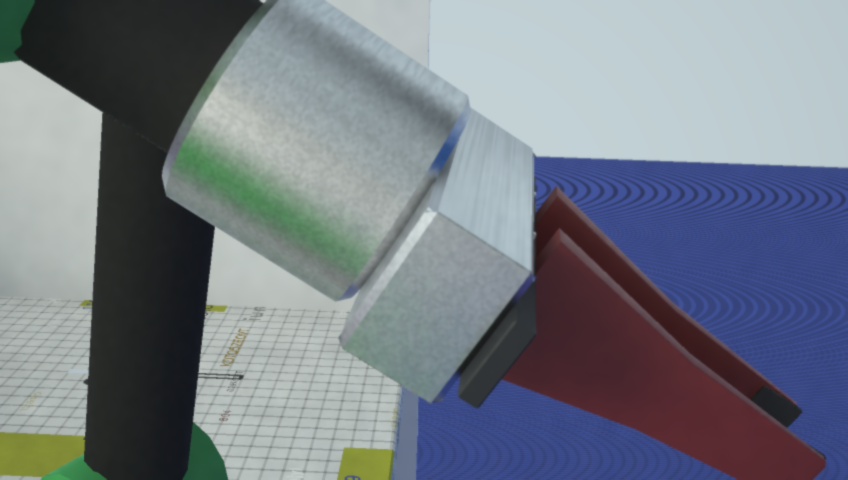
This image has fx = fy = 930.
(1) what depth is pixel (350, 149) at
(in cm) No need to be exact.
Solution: 22 cm or so.
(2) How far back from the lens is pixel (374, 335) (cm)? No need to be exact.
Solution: Depth: 22 cm.
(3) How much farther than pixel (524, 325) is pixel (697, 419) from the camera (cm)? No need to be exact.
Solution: 5 cm, approximately.
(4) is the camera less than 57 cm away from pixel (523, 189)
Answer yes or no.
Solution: Yes
